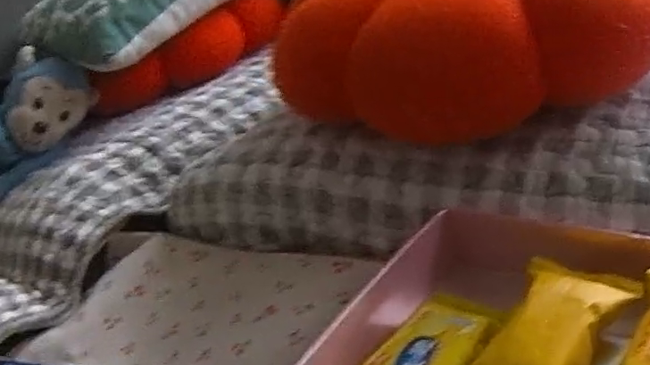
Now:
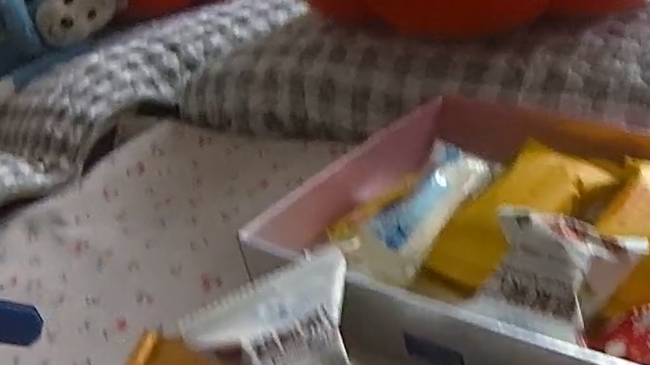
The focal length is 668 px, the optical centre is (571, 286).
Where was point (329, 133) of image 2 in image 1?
[330, 246]
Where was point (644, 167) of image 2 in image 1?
out of view
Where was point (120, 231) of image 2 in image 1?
out of view
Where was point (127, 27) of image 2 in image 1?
[101, 124]
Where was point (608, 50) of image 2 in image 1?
[607, 144]
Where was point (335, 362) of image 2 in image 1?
out of view
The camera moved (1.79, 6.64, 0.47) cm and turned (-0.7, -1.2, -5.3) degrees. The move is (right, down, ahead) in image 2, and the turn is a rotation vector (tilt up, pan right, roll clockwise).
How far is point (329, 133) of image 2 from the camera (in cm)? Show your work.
Same point in image 1: (330, 246)
Lens distortion: too large to triangulate
Estimated depth ≈ 50.1 cm
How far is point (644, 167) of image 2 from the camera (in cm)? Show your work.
Same point in image 1: out of view, so can't triangulate
Estimated depth ≈ 36.3 cm
